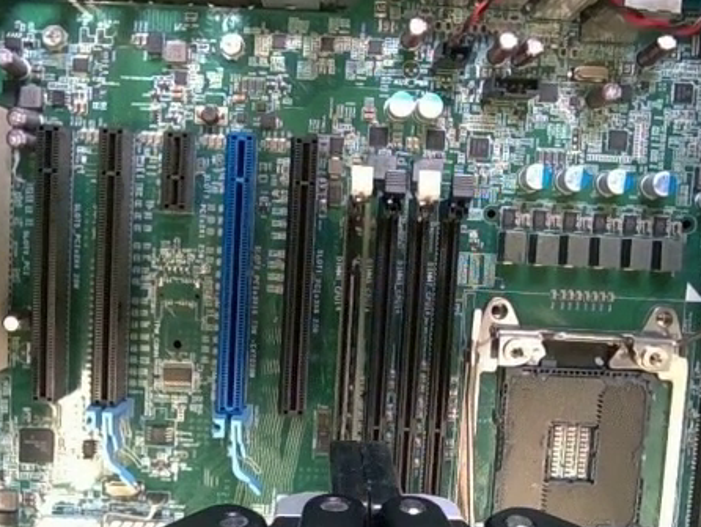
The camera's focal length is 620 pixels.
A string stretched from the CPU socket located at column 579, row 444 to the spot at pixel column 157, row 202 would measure 16.4 cm.
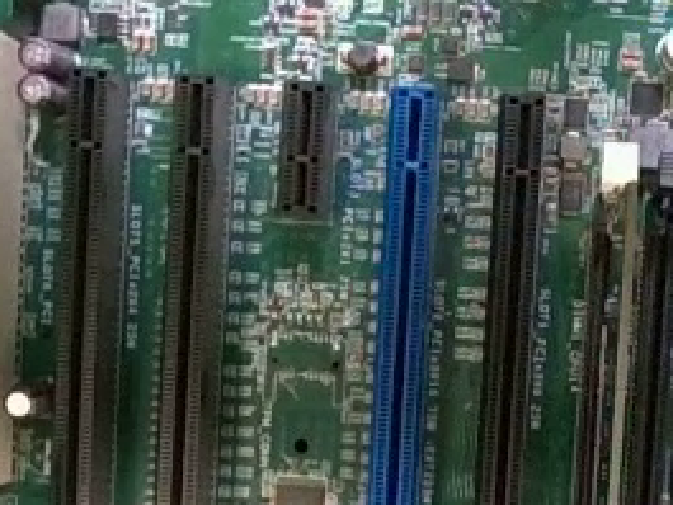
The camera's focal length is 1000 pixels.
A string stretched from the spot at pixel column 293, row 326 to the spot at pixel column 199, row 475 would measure 3.4 cm.
